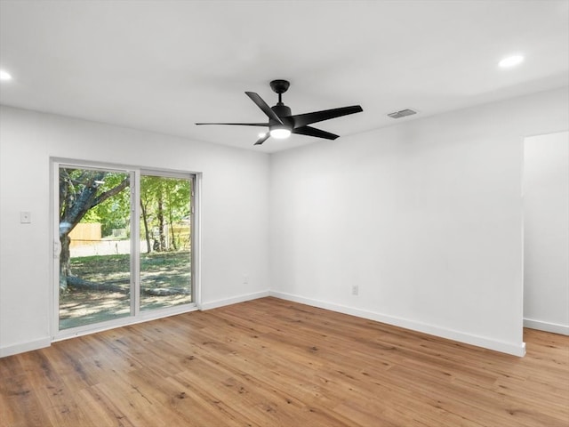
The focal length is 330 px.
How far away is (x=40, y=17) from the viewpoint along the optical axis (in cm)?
189

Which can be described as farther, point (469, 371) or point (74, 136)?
point (74, 136)

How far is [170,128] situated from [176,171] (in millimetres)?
681

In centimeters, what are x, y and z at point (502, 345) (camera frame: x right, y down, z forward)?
(216, 130, 324)

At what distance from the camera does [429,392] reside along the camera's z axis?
98.6 inches

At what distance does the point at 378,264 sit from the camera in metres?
4.28

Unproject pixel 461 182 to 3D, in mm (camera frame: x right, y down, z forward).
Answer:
(1928, -333, 3568)

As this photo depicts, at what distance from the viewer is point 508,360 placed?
3055 mm

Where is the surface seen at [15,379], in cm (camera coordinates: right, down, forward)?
(-226, 139, 276)

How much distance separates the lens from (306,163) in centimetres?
520

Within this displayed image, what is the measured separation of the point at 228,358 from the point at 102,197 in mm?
2523

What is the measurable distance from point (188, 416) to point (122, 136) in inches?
129

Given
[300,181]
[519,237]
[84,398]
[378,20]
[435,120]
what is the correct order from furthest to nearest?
[300,181], [435,120], [519,237], [84,398], [378,20]

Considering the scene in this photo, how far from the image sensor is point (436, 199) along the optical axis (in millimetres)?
3764

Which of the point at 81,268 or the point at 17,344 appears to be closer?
the point at 17,344

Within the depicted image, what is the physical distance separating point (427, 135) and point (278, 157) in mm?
2514

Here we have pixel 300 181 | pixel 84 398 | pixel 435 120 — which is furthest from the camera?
pixel 300 181

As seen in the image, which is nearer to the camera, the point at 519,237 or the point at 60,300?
the point at 519,237

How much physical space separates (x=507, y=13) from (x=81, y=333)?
190 inches

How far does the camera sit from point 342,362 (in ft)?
9.97

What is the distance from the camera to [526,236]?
4.07m

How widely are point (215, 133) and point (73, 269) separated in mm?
2417

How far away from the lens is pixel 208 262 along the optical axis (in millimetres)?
4906
